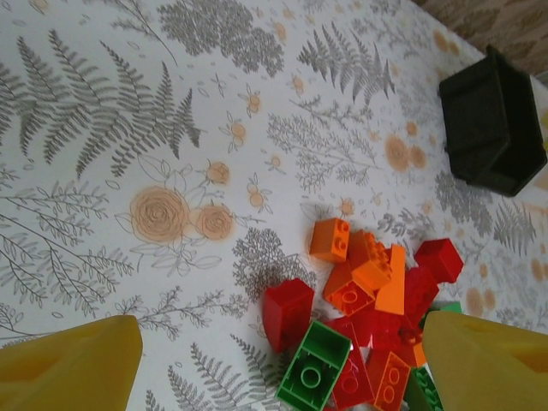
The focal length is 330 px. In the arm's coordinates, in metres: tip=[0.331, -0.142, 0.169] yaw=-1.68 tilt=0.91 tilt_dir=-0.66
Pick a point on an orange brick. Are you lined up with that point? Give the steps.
Orange brick: at (330, 237)
Spot straight below the gripper: (150, 316)
Gap right in the image ≈ 0.137 m
Gap up in the image ≈ 0.061 m
Image right, in the arm's axes = (cos(yaw), sin(yaw)) = (cos(-1.68), sin(-1.68)) = (-0.109, -0.994)
Image up, in the arm's axes = (-sin(yaw), cos(yaw)) = (0.994, -0.109)
Move = gap right × image right + gap up × image up = 0.137 × (-0.109, -0.994) + 0.061 × (0.994, -0.109) = (0.046, -0.143) m
Target = tip + move = (0.331, -0.142) + (0.046, -0.143) = (0.377, -0.285) m
Length of the move = √(0.046² + (-0.143)²) = 0.150 m
Lined up (within 0.02 m)? 0.150 ≥ 0.02, so no
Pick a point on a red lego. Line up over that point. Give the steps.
Red lego: at (288, 301)
Spot straight below the gripper: (150, 316)
Gap right in the image ≈ 0.086 m
Gap up in the image ≈ 0.008 m
Image right, in the arm's axes = (cos(yaw), sin(yaw)) = (cos(-1.68), sin(-1.68)) = (-0.109, -0.994)
Image up, in the arm's axes = (-sin(yaw), cos(yaw)) = (0.994, -0.109)
Move = gap right × image right + gap up × image up = 0.086 × (-0.109, -0.994) + 0.008 × (0.994, -0.109) = (-0.001, -0.086) m
Target = tip + move = (0.331, -0.142) + (-0.001, -0.086) = (0.330, -0.228) m
Length of the move = √((-0.001)² + (-0.086)²) = 0.086 m
Already lined up (within 0.02 m)? 0.086 ≥ 0.02, so no
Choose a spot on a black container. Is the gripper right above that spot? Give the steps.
Black container: at (495, 150)
Spot straight below the gripper: (150, 316)
Gap right in the image ≈ 0.379 m
Gap up in the image ≈ 0.187 m
Image right, in the arm's axes = (cos(yaw), sin(yaw)) = (cos(-1.68), sin(-1.68)) = (-0.109, -0.994)
Image up, in the arm's axes = (-sin(yaw), cos(yaw)) = (0.994, -0.109)
Move = gap right × image right + gap up × image up = 0.379 × (-0.109, -0.994) + 0.187 × (0.994, -0.109) = (0.145, -0.397) m
Target = tip + move = (0.331, -0.142) + (0.145, -0.397) = (0.476, -0.539) m
Length of the move = √(0.145² + (-0.397)²) = 0.423 m
Lined up (within 0.02 m)? 0.423 ≥ 0.02, so no
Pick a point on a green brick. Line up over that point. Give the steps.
Green brick: at (318, 361)
Spot straight below the gripper: (150, 316)
Gap right in the image ≈ 0.108 m
Gap up in the image ≈ -0.032 m
Image right, in the arm's axes = (cos(yaw), sin(yaw)) = (cos(-1.68), sin(-1.68)) = (-0.109, -0.994)
Image up, in the arm's axes = (-sin(yaw), cos(yaw)) = (0.994, -0.109)
Move = gap right × image right + gap up × image up = 0.108 × (-0.109, -0.994) + (-0.032) × (0.994, -0.109) = (-0.044, -0.104) m
Target = tip + move = (0.331, -0.142) + (-0.044, -0.104) = (0.287, -0.246) m
Length of the move = √((-0.044)² + (-0.104)²) = 0.113 m
Already lined up (within 0.02 m)? 0.113 ≥ 0.02, so no
